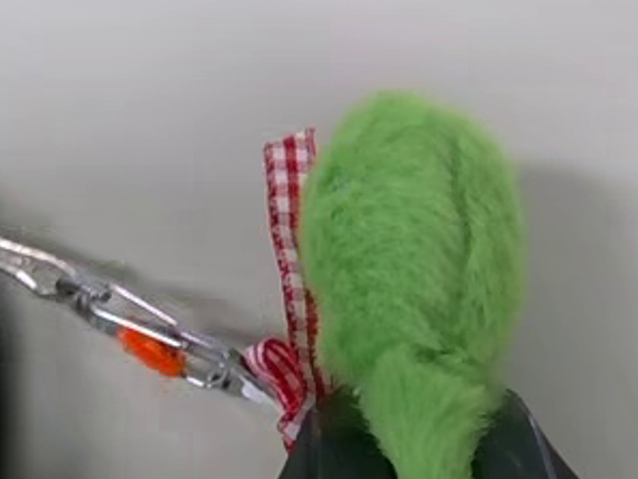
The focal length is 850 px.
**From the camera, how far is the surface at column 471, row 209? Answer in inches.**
3.4 inches

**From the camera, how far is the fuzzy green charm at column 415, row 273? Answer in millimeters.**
83 millimeters

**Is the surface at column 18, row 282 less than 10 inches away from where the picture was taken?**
Yep

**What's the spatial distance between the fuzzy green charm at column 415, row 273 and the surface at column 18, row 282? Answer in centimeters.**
6.9 centimeters

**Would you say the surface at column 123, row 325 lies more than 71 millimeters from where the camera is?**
Yep

